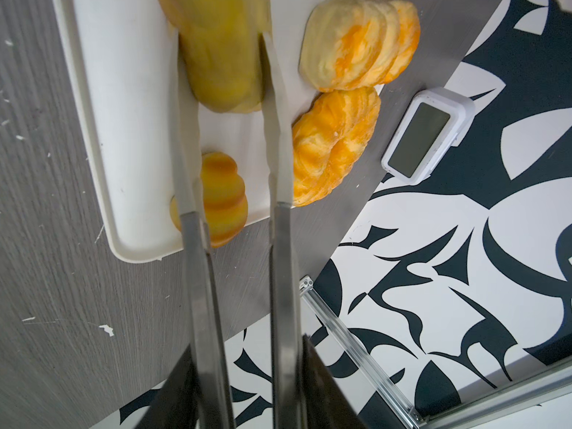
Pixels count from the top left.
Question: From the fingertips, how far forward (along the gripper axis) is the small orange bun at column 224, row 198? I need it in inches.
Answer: 4.7 in

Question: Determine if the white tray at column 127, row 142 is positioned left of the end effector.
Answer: yes

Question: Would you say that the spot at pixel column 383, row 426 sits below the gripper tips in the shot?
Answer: yes

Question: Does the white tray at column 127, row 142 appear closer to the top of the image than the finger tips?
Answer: yes

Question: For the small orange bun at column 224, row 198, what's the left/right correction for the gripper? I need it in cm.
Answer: 1.8 cm left

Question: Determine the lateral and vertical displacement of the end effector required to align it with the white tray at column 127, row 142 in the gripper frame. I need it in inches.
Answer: 3.2 in left, then 2.1 in up

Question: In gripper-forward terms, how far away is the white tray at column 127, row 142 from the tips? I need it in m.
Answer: 0.109 m

